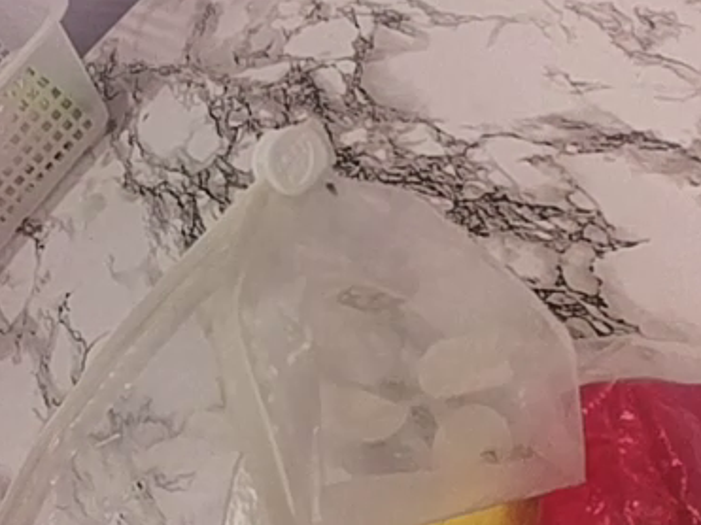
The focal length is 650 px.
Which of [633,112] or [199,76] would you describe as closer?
[633,112]

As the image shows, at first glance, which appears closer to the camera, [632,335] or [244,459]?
[632,335]

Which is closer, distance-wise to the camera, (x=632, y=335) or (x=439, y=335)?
(x=632, y=335)

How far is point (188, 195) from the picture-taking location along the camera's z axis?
1.263 ft

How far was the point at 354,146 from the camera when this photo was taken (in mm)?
349

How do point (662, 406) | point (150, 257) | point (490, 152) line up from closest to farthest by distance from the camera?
1. point (662, 406)
2. point (490, 152)
3. point (150, 257)

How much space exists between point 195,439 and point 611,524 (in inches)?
7.97

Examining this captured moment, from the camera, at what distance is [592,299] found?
253 mm

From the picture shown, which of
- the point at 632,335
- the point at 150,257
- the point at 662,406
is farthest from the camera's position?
the point at 150,257

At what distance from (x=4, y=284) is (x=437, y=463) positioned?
342mm

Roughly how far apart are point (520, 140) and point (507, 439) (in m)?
0.144

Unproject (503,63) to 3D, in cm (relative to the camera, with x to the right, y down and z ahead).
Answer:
(8.4, -10.8, 33.7)

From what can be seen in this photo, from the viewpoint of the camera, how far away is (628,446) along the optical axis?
6.91 inches

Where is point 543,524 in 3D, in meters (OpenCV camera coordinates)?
(0.060, 0.078, 0.182)

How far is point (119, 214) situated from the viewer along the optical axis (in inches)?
15.96

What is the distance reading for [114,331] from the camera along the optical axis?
35.2cm

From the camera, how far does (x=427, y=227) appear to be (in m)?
0.299

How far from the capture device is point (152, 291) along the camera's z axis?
0.338 meters

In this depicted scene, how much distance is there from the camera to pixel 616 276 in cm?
25.3

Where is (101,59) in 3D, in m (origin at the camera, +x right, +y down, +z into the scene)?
(-0.220, -0.186, 0.537)

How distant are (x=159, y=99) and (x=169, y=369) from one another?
225 mm

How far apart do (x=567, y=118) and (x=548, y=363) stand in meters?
0.125

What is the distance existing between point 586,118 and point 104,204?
1.006 feet
